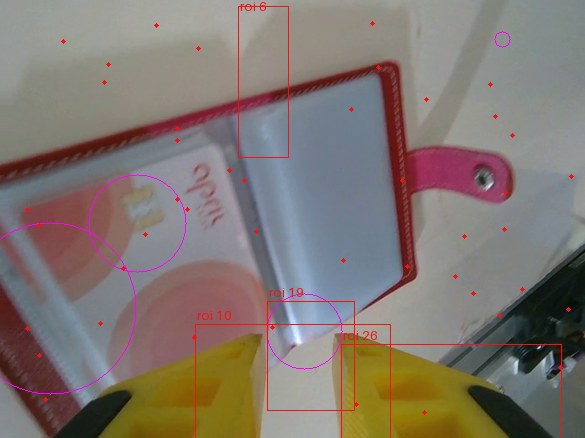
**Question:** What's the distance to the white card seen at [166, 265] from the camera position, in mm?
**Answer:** 108

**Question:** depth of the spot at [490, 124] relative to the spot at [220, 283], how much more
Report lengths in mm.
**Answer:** 79

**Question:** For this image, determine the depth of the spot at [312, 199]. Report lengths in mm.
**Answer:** 132

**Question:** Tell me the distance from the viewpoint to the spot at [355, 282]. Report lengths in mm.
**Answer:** 154

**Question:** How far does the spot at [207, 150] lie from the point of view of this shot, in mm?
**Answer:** 107

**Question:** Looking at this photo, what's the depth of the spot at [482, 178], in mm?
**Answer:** 145

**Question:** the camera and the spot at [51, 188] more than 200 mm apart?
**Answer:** nope

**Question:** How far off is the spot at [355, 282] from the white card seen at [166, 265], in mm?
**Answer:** 81

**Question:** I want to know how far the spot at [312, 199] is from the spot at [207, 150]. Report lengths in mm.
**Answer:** 43

